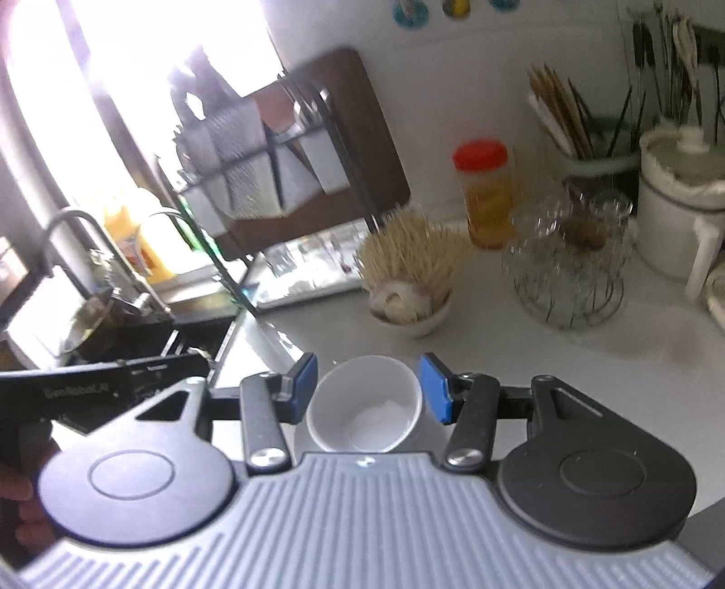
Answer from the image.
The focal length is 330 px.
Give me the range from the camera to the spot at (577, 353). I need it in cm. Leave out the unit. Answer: 35.1
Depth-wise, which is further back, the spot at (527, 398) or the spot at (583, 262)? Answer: spot at (583, 262)
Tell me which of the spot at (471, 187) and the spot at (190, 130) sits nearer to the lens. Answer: spot at (190, 130)
